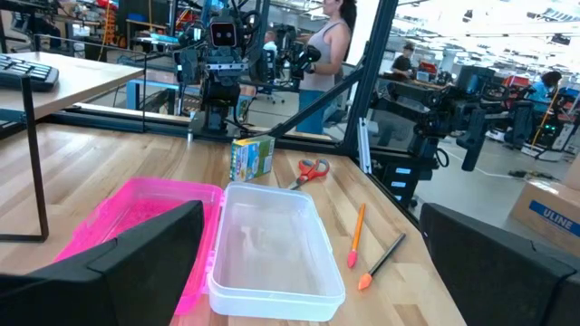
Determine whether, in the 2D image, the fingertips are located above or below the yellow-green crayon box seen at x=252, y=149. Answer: The fingertips appear below the yellow-green crayon box seen at x=252, y=149 in the 2D image.
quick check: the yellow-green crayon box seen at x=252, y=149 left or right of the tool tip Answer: Hmm, left.
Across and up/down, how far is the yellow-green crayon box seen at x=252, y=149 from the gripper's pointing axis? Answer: Shift 8.4 cm to the left and 10.0 cm down.
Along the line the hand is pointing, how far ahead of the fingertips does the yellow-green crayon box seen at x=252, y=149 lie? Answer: 41.8 cm in the pointing direction.
